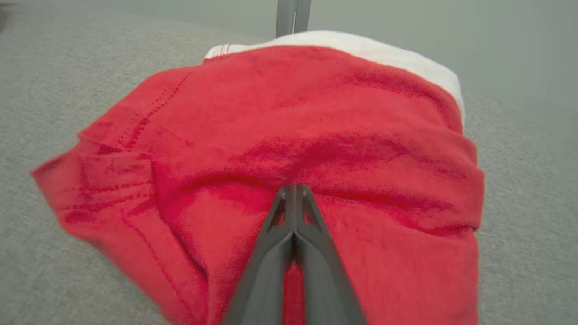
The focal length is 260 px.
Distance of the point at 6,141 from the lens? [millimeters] Roughly 150mm.
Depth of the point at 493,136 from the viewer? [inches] Roughly 9in.
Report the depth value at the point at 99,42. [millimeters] Roughly 247mm.
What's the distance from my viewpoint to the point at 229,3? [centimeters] Roughly 55cm.
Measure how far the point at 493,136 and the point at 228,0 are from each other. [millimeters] Roughly 546mm.
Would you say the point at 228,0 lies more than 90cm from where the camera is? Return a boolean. False
